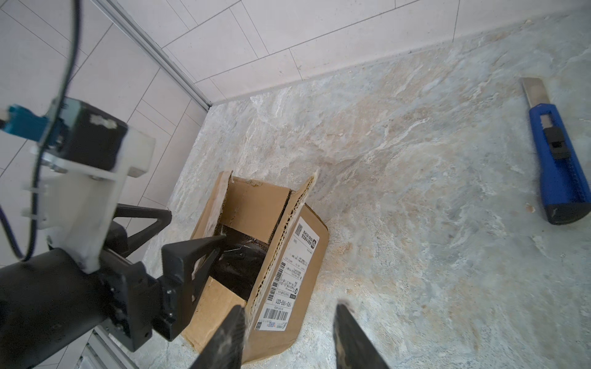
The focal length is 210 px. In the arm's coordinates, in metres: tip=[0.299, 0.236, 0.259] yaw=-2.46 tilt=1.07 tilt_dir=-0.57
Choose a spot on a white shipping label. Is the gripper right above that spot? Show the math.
White shipping label: at (288, 280)
Where the gripper would land: (370, 321)
Offset right in the picture ≈ -0.075 m
Offset up in the picture ≈ 0.043 m
Picture right, in the arm's axes = (cos(yaw), sin(yaw)) = (cos(-2.46), sin(-2.46)) = (-0.777, -0.630)
Picture up, in the arm's axes = (-sin(yaw), cos(yaw)) = (0.630, -0.777)
Move = offset right * picture right + offset up * picture up = -0.075 * (-0.777, -0.630) + 0.043 * (0.630, -0.777) = (0.085, 0.014) m
Target = tip + move = (0.299, 0.236) + (0.085, 0.014) = (0.384, 0.250) m
Length of the move = sqrt(0.085^2 + 0.014^2) = 0.086 m
Lined up (within 0.02 m)? 0.086 >= 0.02, so no
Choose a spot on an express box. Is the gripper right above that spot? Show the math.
Express box: at (252, 204)
Where the gripper would land: (370, 321)
Offset right in the picture ≈ -0.089 m
Offset up in the picture ≈ 0.117 m
Picture right, in the arm's axes = (cos(yaw), sin(yaw)) = (cos(-2.46), sin(-2.46)) = (-0.777, -0.630)
Picture up, in the arm's axes = (-sin(yaw), cos(yaw)) = (0.630, -0.777)
Move = offset right * picture right + offset up * picture up = -0.089 * (-0.777, -0.630) + 0.117 * (0.630, -0.777) = (0.143, -0.035) m
Target = tip + move = (0.299, 0.236) + (0.143, -0.035) = (0.442, 0.201) m
Length of the move = sqrt(0.143^2 + (-0.035)^2) = 0.147 m
Lined up (within 0.02 m)? 0.147 >= 0.02, so no
